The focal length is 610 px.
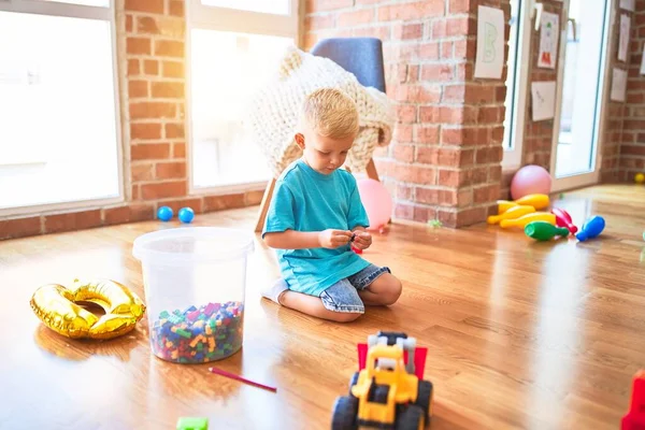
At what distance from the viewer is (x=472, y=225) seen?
274 centimetres

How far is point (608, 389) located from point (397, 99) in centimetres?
186

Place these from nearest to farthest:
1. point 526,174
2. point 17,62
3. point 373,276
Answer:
point 373,276
point 17,62
point 526,174

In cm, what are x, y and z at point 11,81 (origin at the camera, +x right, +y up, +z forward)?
(-119, 51, 233)

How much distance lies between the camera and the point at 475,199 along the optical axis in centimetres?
276

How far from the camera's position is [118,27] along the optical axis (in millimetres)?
2488

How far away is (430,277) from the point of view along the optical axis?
6.29ft

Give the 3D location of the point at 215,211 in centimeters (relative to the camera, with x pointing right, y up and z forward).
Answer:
(-52, 2, 294)

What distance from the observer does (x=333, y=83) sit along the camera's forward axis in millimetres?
2312

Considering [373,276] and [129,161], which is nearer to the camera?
[373,276]

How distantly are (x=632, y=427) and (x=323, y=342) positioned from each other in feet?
2.12

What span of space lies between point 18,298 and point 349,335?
0.92 metres

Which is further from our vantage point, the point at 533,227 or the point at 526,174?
the point at 526,174

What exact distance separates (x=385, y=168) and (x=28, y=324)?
1.83m

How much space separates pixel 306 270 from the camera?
63.0 inches

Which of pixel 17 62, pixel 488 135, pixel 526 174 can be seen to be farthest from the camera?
pixel 526 174

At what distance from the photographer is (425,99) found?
269 centimetres

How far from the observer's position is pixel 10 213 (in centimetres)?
232

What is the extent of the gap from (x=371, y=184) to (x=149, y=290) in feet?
4.47

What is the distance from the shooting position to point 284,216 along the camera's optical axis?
1504mm

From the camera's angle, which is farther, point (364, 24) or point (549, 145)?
point (549, 145)

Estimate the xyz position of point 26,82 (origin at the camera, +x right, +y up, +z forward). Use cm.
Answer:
(-115, 52, 238)

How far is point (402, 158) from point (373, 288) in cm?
130
